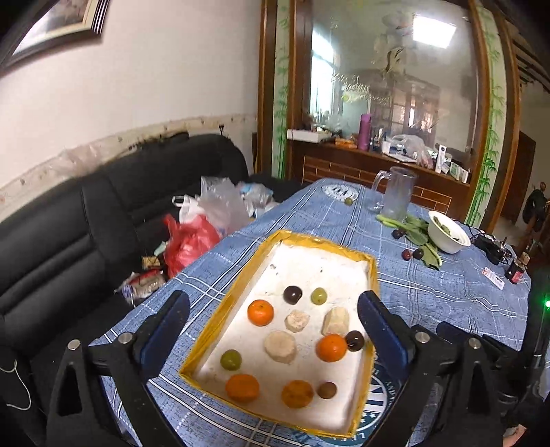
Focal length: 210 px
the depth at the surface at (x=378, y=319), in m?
0.081 meters
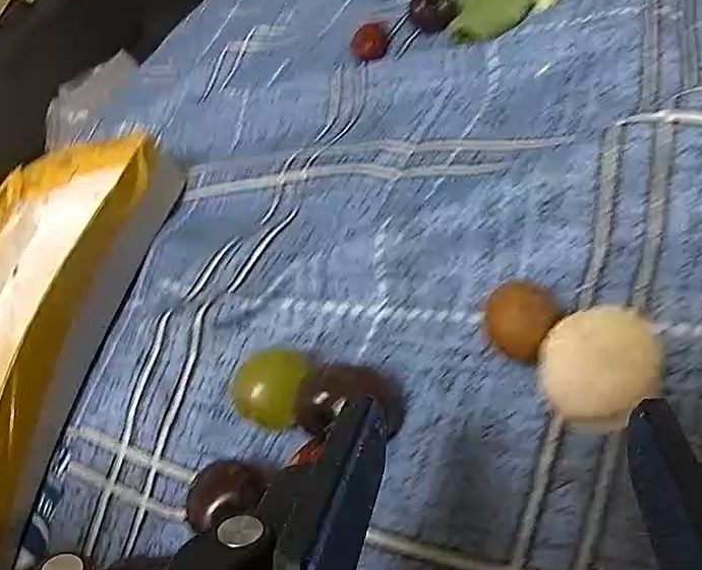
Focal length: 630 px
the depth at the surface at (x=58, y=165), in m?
0.390 meters
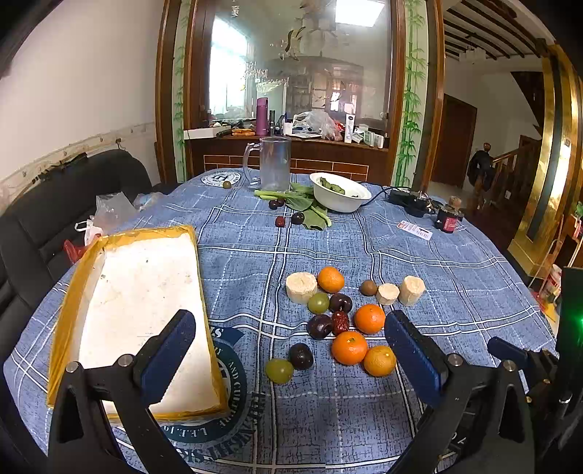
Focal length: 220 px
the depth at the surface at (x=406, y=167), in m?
1.244 meters
